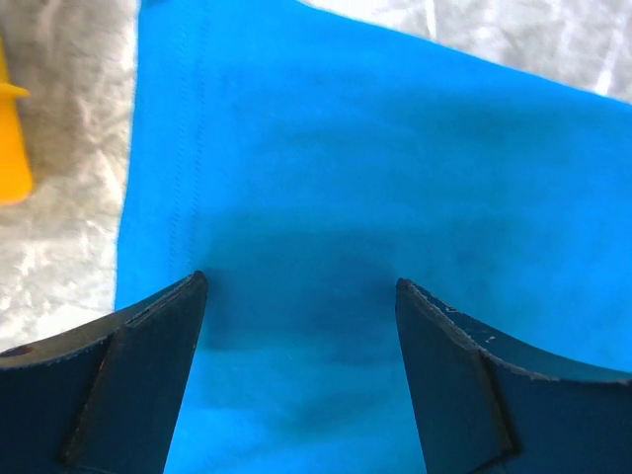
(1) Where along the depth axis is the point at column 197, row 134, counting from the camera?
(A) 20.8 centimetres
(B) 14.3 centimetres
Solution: B
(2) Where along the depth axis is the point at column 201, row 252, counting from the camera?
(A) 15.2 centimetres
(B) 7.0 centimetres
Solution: A
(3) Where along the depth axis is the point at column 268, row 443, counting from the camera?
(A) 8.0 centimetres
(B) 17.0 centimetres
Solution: B
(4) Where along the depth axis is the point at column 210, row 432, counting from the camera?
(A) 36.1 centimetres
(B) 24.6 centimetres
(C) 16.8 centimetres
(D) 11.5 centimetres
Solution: C
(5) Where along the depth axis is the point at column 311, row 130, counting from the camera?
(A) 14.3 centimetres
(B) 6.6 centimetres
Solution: A
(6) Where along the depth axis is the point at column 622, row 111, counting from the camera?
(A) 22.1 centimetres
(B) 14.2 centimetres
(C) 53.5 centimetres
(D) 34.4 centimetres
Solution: B
